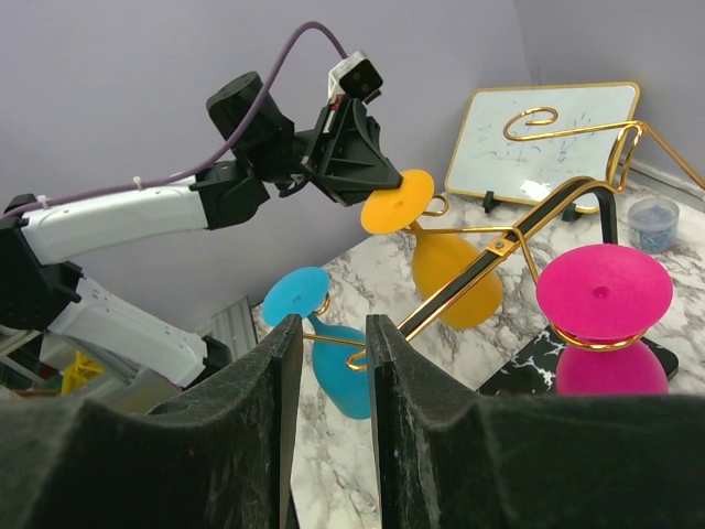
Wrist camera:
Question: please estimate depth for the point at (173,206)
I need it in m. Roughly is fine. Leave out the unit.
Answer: 0.48

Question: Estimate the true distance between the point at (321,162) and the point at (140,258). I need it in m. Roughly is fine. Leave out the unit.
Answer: 0.54

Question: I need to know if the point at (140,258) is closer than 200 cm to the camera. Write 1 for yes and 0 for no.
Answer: 1

